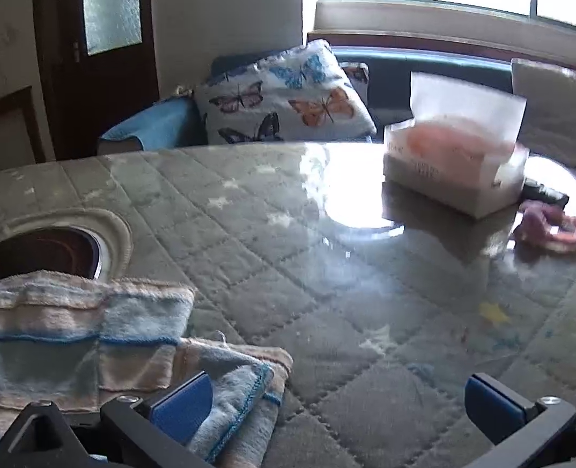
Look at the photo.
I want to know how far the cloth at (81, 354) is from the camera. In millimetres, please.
Roughly 170 millimetres from the viewpoint.
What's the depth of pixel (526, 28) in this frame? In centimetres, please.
Around 191.6 centimetres.
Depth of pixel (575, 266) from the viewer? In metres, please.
Pixel (575, 266) sits about 0.252 metres away.
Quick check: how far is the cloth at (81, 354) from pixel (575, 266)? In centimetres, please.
About 33.6 centimetres, straight-line.
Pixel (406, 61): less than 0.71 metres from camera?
No.
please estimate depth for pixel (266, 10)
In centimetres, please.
About 172.1 centimetres.
